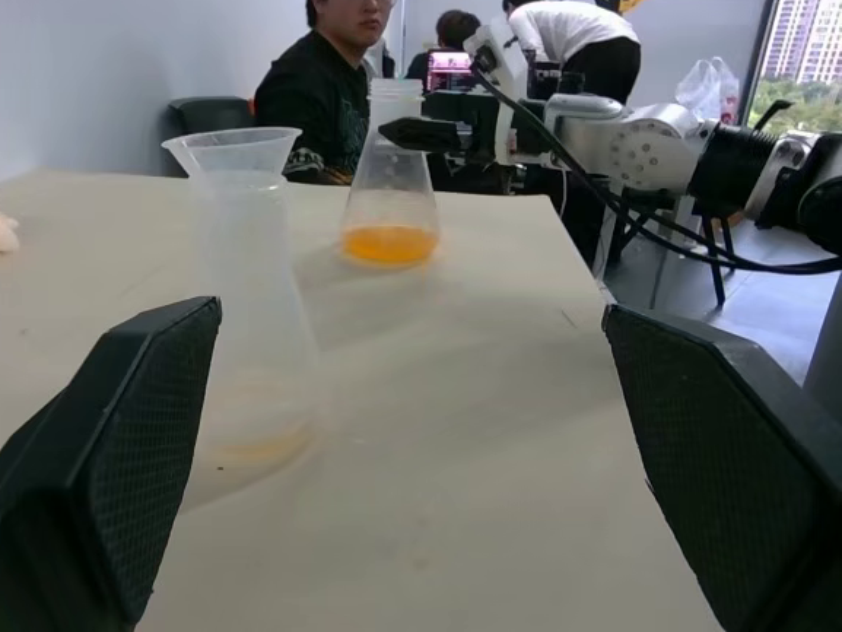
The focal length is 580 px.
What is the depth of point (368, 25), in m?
1.019
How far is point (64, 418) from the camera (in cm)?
6.2
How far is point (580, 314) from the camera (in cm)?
39.5
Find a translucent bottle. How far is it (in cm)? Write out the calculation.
Location: (390, 222)
Endpoints: (389, 263), (395, 80)
Apparent size = sqrt((395 - 389)**2 + (263 - 80)**2) = 183 px
Actual size ~ 14.6 cm
Depth = focal length * actual size / apparent size = 580 * 14.6 / 183 = 46.3 cm
